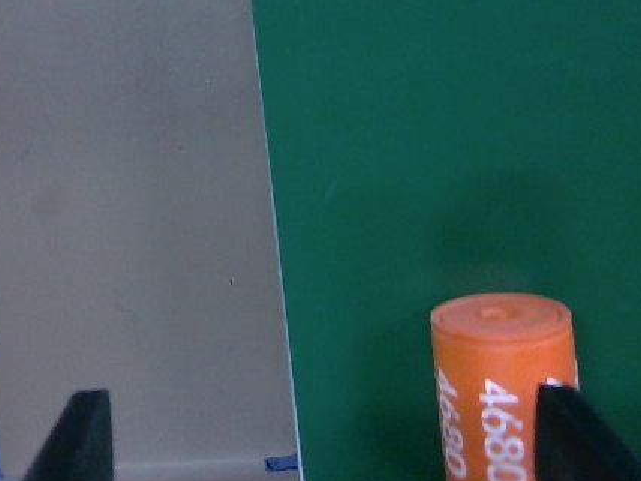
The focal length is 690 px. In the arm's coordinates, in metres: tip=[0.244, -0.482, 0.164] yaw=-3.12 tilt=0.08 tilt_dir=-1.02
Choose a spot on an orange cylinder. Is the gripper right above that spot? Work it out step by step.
Orange cylinder: at (502, 343)
Where the gripper would land: (313, 306)
Offset right in the image ≈ 0.054 m
Offset up in the image ≈ 0.002 m
Image right, in the arm's axes = (cos(yaw), sin(yaw)) = (cos(-3.12), sin(-3.12)) = (-1.000, -0.022)
Image up, in the arm's axes = (-sin(yaw), cos(yaw)) = (0.022, -1.000)
Move = offset right × image right + offset up × image up = 0.054 × (-1.000, -0.022) + 0.002 × (0.022, -1.000) = (-0.054, -0.003) m
New position = tip + move = (0.244, -0.482) + (-0.054, -0.003) = (0.190, -0.485) m
Length of the move = √((-0.054)² + (-0.003)²) = 0.054 m
Lined up (within 0.02 m)? 0.054 ≥ 0.02, so no
